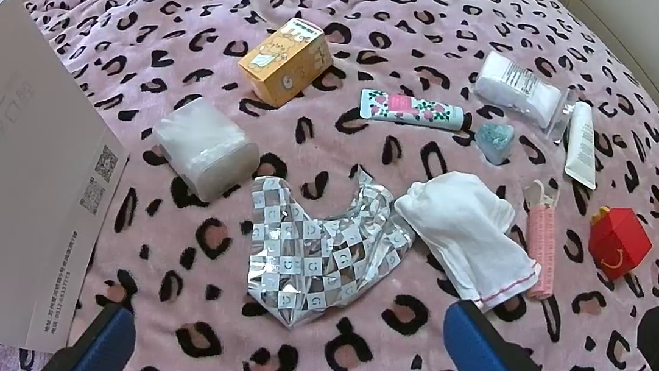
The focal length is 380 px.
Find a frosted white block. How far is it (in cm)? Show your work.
Pixel: (207, 147)
Opposite edges: (176, 172), (236, 123)
Apparent size = √((236 - 176)² + (172 - 123)²) = 77 px
Physical size ≈ 6.3 cm
Distance from the camera = focal length × physical size / apparent size = 380 × 6.3 / 77 = 31.1 cm
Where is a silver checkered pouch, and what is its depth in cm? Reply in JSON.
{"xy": [320, 243], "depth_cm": 25.3}
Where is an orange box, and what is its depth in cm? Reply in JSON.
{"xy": [285, 62], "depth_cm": 33.4}
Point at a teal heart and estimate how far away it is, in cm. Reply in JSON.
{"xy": [494, 141], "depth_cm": 31.1}
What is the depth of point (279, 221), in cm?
27.0
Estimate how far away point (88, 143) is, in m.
0.268
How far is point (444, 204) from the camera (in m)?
0.260
